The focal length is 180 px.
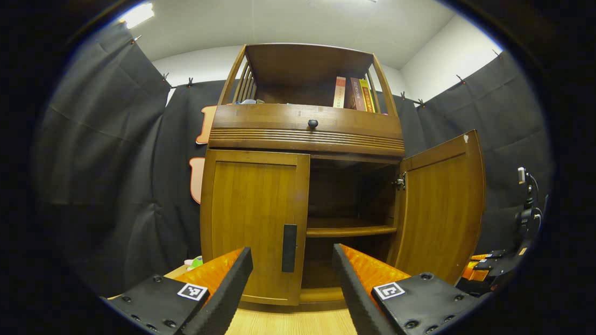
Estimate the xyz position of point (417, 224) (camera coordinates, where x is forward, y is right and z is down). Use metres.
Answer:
(0.326, 0.293, 0.156)

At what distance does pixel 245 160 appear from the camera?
418 millimetres

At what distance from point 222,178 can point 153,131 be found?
0.86 m

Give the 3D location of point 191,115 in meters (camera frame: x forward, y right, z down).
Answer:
(0.958, -0.714, -0.402)

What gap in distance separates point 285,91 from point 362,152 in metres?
0.65

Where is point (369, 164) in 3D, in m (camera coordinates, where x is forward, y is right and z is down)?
(0.485, 0.214, -0.011)

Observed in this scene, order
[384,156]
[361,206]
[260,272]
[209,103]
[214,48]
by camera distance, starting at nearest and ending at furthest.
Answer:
[260,272]
[384,156]
[361,206]
[209,103]
[214,48]

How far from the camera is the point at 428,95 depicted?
1262mm

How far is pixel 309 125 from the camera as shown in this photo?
1.429 feet

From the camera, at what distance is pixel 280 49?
609 mm

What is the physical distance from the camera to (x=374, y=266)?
9.9cm

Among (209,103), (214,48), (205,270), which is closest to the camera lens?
(205,270)

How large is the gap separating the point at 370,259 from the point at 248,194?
352 mm

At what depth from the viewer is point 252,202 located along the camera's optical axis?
16.08 inches

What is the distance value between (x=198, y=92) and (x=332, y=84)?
0.94 metres

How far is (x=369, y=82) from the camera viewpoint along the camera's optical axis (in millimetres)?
657

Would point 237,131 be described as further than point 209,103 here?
No

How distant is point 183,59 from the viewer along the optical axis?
1.53 meters

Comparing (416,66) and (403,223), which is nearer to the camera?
(403,223)

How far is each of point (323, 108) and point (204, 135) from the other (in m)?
0.80

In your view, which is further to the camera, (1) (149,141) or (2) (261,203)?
(1) (149,141)

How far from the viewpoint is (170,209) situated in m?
0.85

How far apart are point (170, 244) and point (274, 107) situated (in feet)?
3.63
